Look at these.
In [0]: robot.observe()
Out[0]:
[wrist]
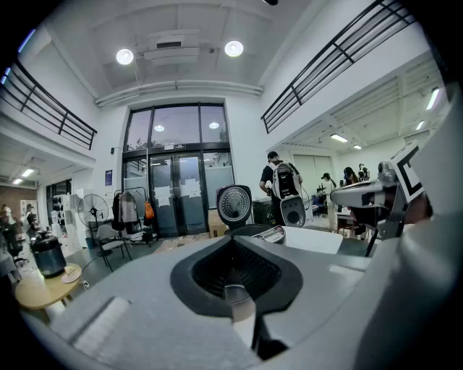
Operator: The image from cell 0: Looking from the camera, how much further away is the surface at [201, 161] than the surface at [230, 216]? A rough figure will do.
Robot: About 2.5 m.
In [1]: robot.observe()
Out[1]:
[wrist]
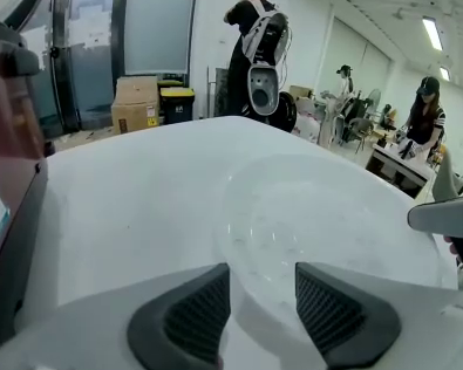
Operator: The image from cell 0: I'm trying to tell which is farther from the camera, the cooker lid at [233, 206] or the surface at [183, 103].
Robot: I'd go with the surface at [183, 103].
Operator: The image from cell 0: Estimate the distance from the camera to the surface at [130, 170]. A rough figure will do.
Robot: Approximately 2.6 m.
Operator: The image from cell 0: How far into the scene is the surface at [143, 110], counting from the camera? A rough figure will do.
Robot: Estimated at 2.8 m.
